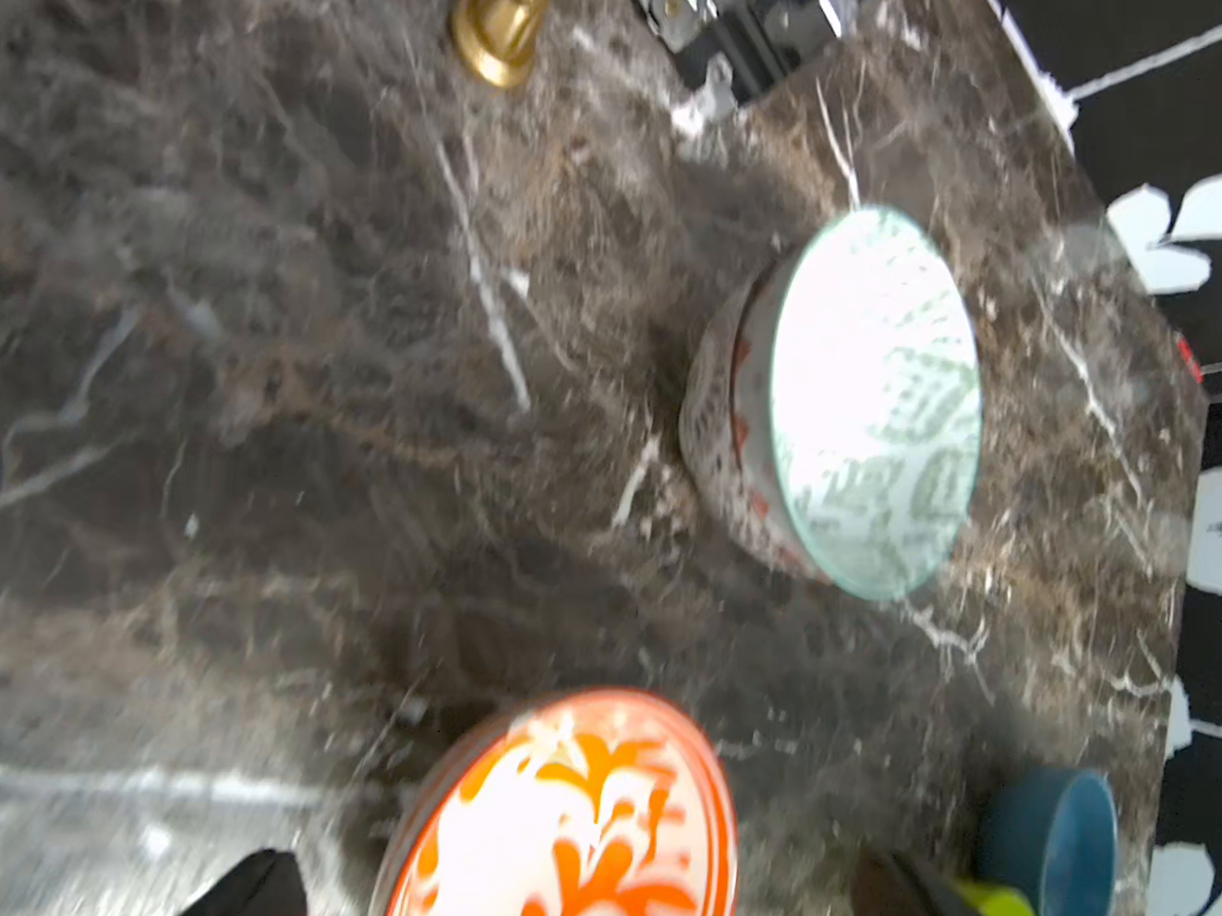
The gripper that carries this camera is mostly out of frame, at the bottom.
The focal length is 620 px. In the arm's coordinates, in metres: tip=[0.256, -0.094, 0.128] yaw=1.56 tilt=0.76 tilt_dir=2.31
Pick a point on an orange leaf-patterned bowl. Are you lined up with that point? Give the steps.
Orange leaf-patterned bowl: at (560, 868)
Spot straight below the gripper: (447, 775)
Error right in the picture ≈ 0.055 m
Error up in the picture ≈ -0.051 m
Picture right, in the arm's axes = (cos(yaw), sin(yaw)) = (cos(1.56), sin(1.56)) = (0.011, 1.000)
Picture up, in the arm's axes = (-sin(yaw), cos(yaw)) = (-1.000, 0.011)
Move = error right * picture right + error up * picture up = 0.055 * (0.011, 1.000) + (-0.051) * (-1.000, 0.011) = (0.052, 0.054) m
Goal = tip + move = (0.256, -0.094) + (0.052, 0.054) = (0.308, -0.040) m
Length of the move = sqrt(0.052^2 + 0.054^2) = 0.075 m
Lined up (within 0.02 m)? 0.075 >= 0.02, so no
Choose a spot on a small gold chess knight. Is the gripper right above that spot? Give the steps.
Small gold chess knight: at (498, 48)
Spot straight below the gripper: (447, 775)
Error right in the picture ≈ 0.034 m
Error up in the picture ≈ 0.192 m
Picture right, in the arm's axes = (cos(yaw), sin(yaw)) = (cos(1.56), sin(1.56)) = (0.011, 1.000)
Picture up, in the arm's axes = (-sin(yaw), cos(yaw)) = (-1.000, 0.011)
Move = error right * picture right + error up * picture up = 0.034 * (0.011, 1.000) + 0.192 * (-1.000, 0.011) = (-0.192, 0.036) m
Goal = tip + move = (0.256, -0.094) + (-0.192, 0.036) = (0.064, -0.058) m
Length of the move = sqrt((-0.192)^2 + 0.036^2) = 0.195 m
Lined up (within 0.02 m)? 0.195 >= 0.02, so no
